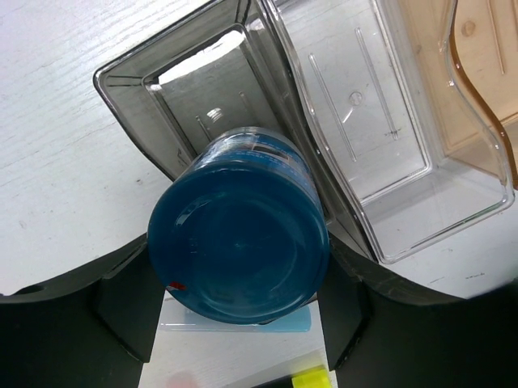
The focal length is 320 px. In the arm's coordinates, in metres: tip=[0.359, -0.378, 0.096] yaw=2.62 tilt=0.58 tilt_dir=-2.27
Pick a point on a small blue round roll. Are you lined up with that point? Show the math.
Small blue round roll: pixel (239, 234)
Spot straight below the gripper: (241, 232)
Offset right in the picture: about -0.004 m
Offset up in the picture: about 0.016 m
Picture right, in the arm's axes = (cos(yaw), sin(yaw)) = (cos(2.62), sin(2.62)) = (-0.867, 0.498)
Picture up, in the arm's axes = (-sin(yaw), cos(yaw)) = (-0.498, -0.867)
Move = offset right * picture right + offset up * picture up = -0.004 * (-0.867, 0.498) + 0.016 * (-0.498, -0.867) = (-0.004, -0.016) m
New position = tip + move = (0.359, -0.378) + (-0.004, -0.016) = (0.355, -0.394) m
Length of the move = sqrt((-0.004)^2 + (-0.016)^2) = 0.016 m
Lined up (within 0.02 m)? 0.016 < 0.02, so yes
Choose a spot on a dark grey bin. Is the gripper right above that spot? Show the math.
Dark grey bin: pixel (130, 106)
Spot straight below the gripper: (241, 232)
Offset right in the picture: about -0.052 m
Offset up in the picture: about 0.057 m
Picture right, in the arm's axes = (cos(yaw), sin(yaw)) = (cos(2.62), sin(2.62)) = (-0.867, 0.498)
Picture up, in the arm's axes = (-sin(yaw), cos(yaw)) = (-0.498, -0.867)
Move = offset right * picture right + offset up * picture up = -0.052 * (-0.867, 0.498) + 0.057 * (-0.498, -0.867) = (0.017, -0.075) m
New position = tip + move = (0.359, -0.378) + (0.017, -0.075) = (0.376, -0.453) m
Length of the move = sqrt(0.017^2 + (-0.075)^2) = 0.077 m
Lined up (within 0.02 m)? 0.077 >= 0.02, so no
